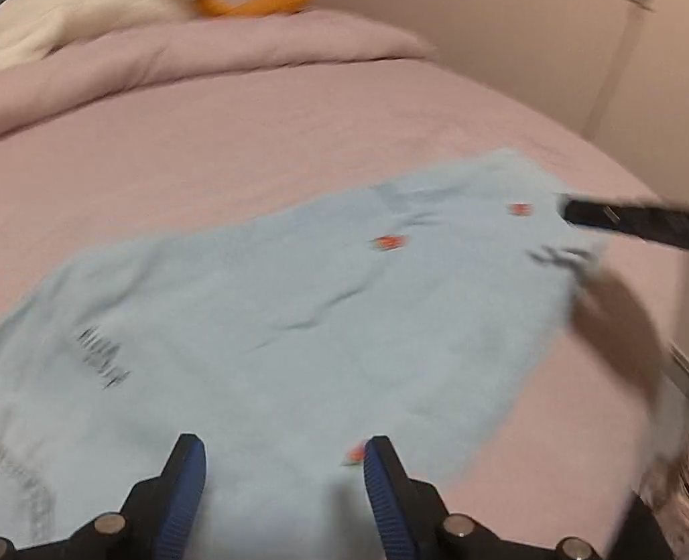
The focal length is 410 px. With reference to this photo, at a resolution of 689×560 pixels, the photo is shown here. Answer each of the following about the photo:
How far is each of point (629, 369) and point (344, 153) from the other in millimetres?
303

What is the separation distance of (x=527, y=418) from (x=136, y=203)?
29.6cm

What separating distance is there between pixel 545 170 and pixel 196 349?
0.45 meters

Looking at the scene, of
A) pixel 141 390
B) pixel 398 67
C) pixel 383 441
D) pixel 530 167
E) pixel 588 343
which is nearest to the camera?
pixel 383 441

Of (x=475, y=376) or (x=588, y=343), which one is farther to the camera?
(x=588, y=343)

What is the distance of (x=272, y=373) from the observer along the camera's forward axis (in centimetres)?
18.9

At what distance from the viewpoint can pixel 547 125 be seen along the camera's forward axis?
63.6 centimetres

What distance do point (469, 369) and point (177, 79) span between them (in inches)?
21.89

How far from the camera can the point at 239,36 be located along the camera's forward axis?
58.1cm

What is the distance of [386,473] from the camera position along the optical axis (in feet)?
0.32

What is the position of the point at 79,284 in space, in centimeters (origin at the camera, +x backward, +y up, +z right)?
(-18.7, 0.2, -13.9)

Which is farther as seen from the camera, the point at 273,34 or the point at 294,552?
the point at 273,34

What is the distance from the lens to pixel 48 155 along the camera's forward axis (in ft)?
1.09

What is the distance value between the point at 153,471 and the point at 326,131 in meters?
0.37

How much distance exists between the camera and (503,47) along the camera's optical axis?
98.3cm

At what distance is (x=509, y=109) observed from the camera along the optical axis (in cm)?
64.5

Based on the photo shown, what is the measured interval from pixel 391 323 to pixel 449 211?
142mm

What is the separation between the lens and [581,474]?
0.575 ft

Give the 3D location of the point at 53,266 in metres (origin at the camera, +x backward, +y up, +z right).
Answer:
(-0.217, 0.015, -0.183)

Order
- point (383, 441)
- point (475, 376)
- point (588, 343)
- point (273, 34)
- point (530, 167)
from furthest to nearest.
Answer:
point (273, 34) → point (530, 167) → point (588, 343) → point (475, 376) → point (383, 441)

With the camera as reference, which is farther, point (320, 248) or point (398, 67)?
point (398, 67)

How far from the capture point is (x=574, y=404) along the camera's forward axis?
20.8 cm

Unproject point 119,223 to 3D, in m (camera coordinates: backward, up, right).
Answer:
(-0.258, 0.044, -0.154)
